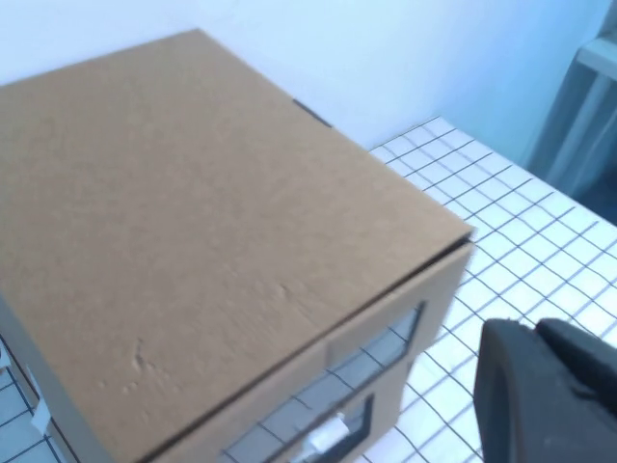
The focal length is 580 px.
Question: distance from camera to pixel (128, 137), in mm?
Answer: ~445 mm.

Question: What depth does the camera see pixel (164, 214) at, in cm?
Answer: ~39.1 cm.

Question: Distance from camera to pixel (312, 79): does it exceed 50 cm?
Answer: Yes.

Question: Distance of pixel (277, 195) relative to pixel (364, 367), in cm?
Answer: ~13.9 cm.

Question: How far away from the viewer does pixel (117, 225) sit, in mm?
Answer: ~382 mm.

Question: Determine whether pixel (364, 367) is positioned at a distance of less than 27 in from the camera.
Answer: Yes.

